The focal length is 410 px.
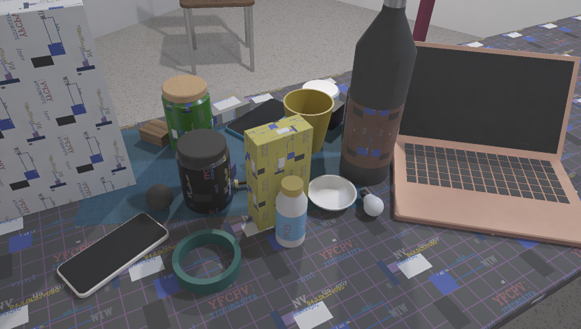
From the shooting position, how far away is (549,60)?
29.23 inches

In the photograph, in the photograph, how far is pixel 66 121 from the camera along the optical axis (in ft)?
1.883

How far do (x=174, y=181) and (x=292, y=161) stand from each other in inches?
9.70

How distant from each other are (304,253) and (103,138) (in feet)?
1.144

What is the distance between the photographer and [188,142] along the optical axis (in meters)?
0.594

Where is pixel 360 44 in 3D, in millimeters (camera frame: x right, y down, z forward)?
(100, -171, 577)

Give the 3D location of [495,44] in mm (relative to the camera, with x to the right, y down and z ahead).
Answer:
(596, -349, 1180)

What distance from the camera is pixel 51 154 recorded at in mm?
593

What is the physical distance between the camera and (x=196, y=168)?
0.579m

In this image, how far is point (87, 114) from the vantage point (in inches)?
22.91

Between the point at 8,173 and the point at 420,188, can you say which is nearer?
the point at 8,173

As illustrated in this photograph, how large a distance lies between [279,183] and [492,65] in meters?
0.478

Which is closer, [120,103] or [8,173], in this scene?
[8,173]

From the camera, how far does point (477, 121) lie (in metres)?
0.769

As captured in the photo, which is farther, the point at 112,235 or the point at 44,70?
the point at 112,235

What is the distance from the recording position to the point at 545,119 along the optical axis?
2.469 feet

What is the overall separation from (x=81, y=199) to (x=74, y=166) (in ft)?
0.218
